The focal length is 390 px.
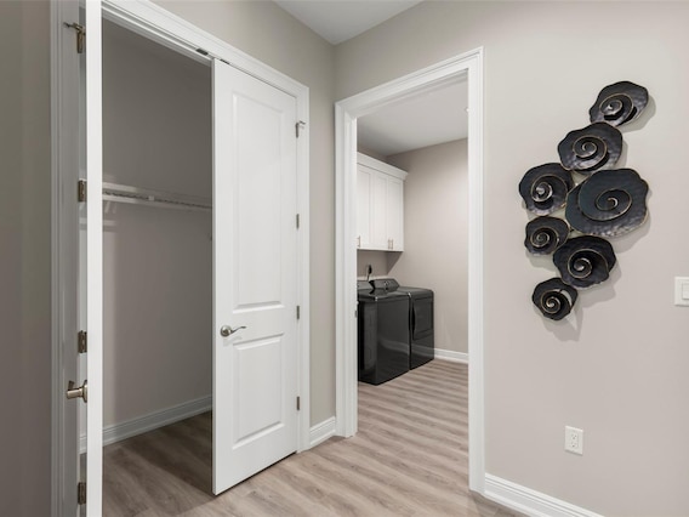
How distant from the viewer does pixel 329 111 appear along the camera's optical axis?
9.07 feet

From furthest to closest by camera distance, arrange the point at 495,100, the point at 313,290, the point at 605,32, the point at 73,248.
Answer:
the point at 313,290, the point at 495,100, the point at 605,32, the point at 73,248

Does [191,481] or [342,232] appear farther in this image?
[342,232]

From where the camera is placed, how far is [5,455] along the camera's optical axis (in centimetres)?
138

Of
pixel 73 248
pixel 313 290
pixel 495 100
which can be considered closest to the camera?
pixel 73 248

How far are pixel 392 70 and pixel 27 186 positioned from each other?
2044 mm

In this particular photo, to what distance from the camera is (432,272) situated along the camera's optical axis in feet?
16.8

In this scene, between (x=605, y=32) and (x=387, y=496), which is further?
(x=387, y=496)

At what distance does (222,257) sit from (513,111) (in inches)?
66.6

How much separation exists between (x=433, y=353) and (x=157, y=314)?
135 inches

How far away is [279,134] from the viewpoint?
2.38 m

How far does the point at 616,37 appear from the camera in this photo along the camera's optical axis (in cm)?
169

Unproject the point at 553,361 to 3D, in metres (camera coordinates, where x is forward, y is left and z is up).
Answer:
(1.85, -1.01, -0.49)

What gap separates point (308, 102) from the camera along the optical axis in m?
2.59

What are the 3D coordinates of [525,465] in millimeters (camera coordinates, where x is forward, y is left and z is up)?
(1922, -910, -1037)

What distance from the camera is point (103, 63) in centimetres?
268

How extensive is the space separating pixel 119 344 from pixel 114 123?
5.15ft

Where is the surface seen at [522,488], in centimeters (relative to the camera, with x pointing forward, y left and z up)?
(192, -89, -115)

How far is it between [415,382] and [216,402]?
254cm

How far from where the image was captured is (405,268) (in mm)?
5384

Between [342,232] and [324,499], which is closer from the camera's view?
[324,499]

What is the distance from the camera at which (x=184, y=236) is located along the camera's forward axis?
3156 millimetres

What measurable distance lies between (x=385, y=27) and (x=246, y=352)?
2233 millimetres
